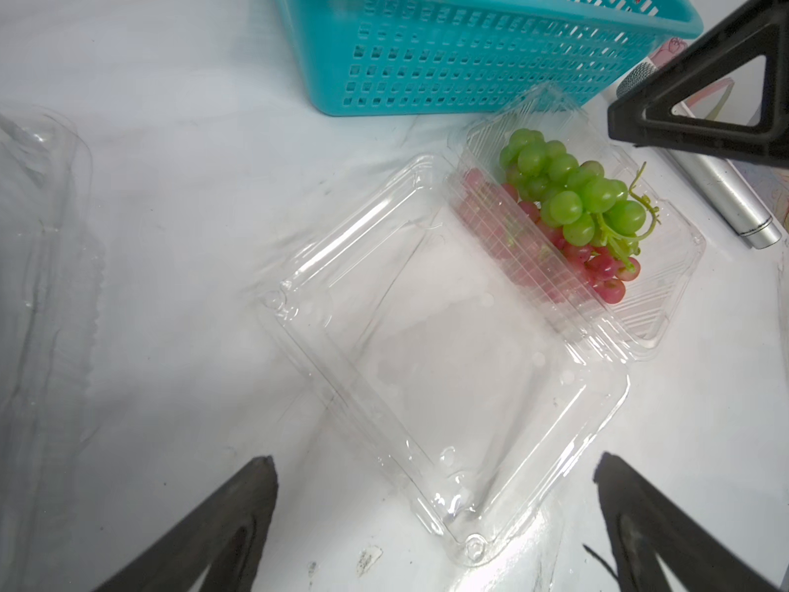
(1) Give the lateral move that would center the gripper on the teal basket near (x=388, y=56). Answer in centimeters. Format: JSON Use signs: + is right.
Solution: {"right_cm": -2.9}
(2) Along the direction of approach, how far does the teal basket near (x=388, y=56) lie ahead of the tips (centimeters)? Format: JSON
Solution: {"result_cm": 17.0}
